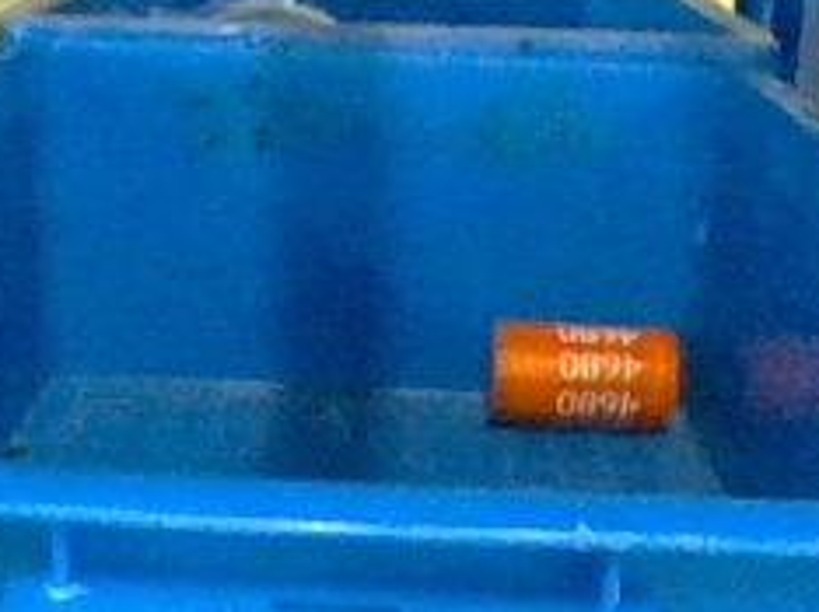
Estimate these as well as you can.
[request] Report the longest visible dimension of the orange cap at [558, 372]. Reply in plain English.
[reply] The estimated length of the orange cap at [558, 372] is 0.079 m.
[request] Tell me if the orange cap at [558, 372] would slide into a 0.03 m opening without touching the sides.
[reply] Nope
[request] Depth to the orange cap at [558, 372], please. Reply in plain English.
[reply] From the lens, the orange cap at [558, 372] is about 0.588 m away.
